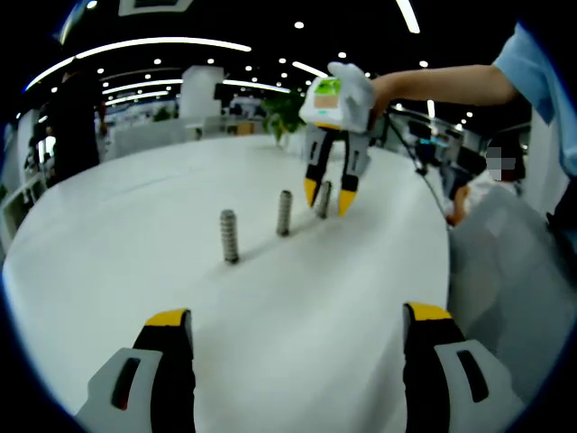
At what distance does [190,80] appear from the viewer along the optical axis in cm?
329.5

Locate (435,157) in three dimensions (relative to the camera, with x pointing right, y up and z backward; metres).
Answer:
(3.384, 1.522, -3.505)

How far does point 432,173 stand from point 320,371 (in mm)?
1310

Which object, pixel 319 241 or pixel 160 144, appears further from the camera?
pixel 160 144

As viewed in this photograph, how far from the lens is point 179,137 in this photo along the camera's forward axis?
0.874m

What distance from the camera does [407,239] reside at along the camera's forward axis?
0.870 ft

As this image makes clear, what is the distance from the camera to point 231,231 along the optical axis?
170 mm

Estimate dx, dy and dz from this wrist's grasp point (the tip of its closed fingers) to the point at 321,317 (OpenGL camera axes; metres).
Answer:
(0.019, -0.022, -0.030)

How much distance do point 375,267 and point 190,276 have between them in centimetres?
20.2

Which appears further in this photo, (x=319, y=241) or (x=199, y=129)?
(x=199, y=129)

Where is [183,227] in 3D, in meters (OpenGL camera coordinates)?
(-0.151, -0.010, -0.231)

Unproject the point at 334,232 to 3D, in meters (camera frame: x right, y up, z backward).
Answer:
(0.057, -0.016, -0.263)

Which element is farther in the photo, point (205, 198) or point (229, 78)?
point (229, 78)

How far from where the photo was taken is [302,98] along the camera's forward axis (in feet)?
1.892

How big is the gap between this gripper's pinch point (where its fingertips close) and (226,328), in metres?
0.062

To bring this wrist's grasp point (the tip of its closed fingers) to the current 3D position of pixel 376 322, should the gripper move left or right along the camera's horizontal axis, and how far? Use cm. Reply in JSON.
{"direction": "right", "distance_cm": 6.9}

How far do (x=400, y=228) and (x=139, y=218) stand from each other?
0.435 metres

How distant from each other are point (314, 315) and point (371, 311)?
55 mm

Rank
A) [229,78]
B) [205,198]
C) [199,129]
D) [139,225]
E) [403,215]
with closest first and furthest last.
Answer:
[139,225], [205,198], [403,215], [199,129], [229,78]

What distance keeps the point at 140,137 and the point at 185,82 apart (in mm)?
4400

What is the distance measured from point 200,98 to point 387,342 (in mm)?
5253

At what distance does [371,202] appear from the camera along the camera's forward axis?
0.376 meters

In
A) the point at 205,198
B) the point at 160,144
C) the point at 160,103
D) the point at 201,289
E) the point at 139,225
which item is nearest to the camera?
the point at 201,289

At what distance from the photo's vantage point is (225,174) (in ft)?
1.417

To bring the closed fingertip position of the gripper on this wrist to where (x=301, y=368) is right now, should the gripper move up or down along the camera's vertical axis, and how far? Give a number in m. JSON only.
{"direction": "down", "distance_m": 0.044}

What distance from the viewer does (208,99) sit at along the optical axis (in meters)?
3.694

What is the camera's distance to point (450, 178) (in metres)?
2.266
